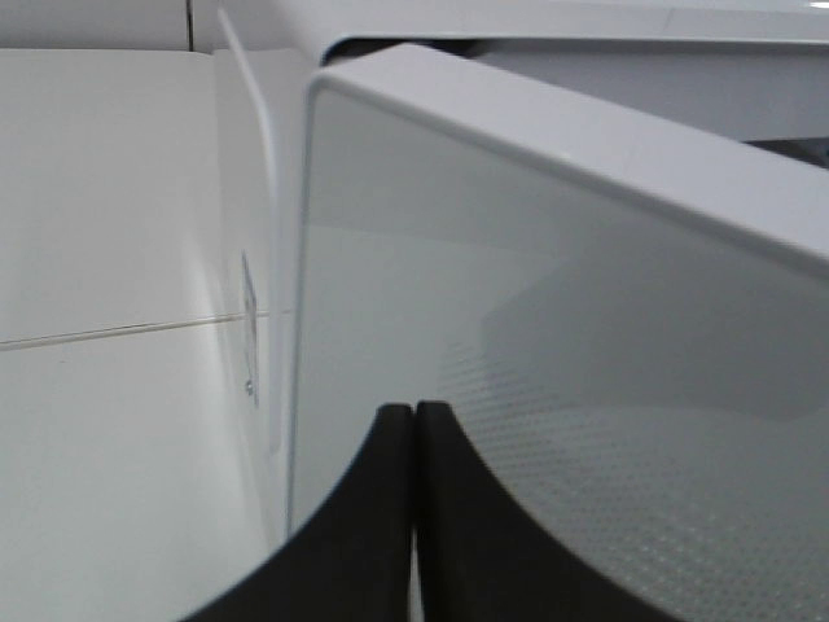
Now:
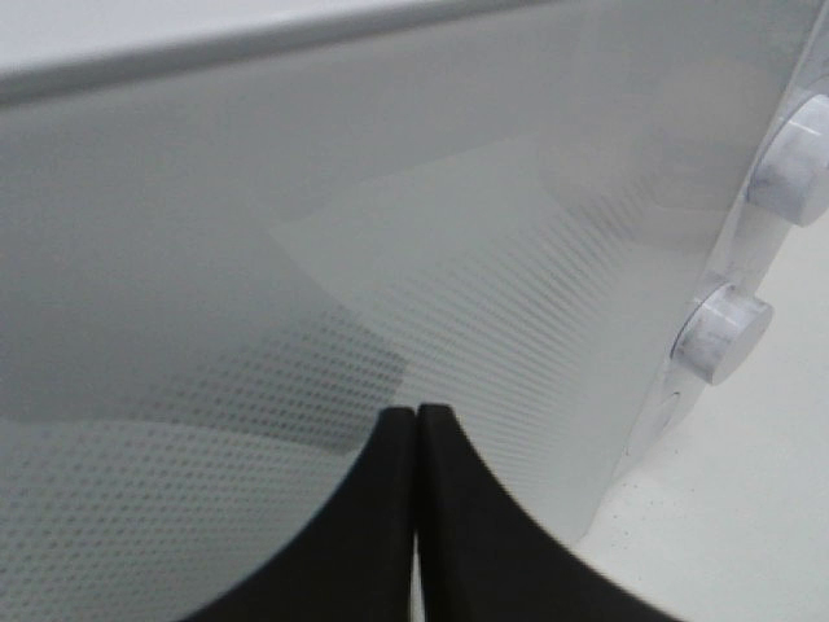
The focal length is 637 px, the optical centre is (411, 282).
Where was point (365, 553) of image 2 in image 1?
on the gripper
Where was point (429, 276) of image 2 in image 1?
out of view
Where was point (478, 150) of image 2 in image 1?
out of view
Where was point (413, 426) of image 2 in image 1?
on the gripper
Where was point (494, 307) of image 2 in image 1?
out of view
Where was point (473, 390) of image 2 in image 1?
out of view
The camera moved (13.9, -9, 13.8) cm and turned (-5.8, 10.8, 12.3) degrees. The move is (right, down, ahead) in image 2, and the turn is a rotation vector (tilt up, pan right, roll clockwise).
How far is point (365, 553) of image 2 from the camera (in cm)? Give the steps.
In image 1: it moves with the camera, so can't triangulate
Depth by eye ~ 7.1 cm
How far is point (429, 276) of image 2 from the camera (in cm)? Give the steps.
In image 1: out of view, so can't triangulate
Depth by eye ~ 11.7 cm
